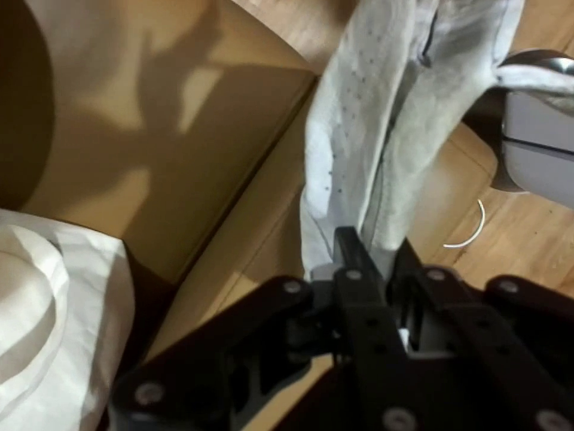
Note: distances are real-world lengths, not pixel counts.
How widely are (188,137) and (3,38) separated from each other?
7.72 inches

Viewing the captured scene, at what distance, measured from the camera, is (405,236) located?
157 mm

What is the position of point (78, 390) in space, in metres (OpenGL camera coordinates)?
(-0.180, -0.152, -0.382)

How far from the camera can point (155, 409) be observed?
0.080 meters

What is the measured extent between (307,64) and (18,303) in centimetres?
37.6

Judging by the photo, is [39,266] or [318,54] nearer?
[39,266]

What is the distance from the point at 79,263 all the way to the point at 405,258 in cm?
40.1

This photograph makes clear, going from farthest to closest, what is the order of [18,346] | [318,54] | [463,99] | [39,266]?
[318,54], [39,266], [18,346], [463,99]

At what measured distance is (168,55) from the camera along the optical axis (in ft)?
1.491

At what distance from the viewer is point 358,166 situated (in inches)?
6.41

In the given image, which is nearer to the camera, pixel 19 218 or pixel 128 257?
pixel 19 218

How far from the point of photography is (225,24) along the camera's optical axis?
467mm

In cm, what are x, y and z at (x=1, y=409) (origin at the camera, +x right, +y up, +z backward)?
(-21.1, -14.4, -32.7)

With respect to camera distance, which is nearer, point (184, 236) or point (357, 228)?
point (357, 228)

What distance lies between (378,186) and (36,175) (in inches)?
17.13

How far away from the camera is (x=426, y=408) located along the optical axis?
7.2 centimetres

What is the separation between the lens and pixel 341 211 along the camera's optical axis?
0.170 meters

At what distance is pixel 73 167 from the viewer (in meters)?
0.472

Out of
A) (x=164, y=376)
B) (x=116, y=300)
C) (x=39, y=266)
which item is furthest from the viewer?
(x=116, y=300)

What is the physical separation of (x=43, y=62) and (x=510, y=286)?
47.6cm

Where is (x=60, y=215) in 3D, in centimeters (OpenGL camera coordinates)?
(-24.7, 0.0, -48.4)

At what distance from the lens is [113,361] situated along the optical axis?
42.9 cm
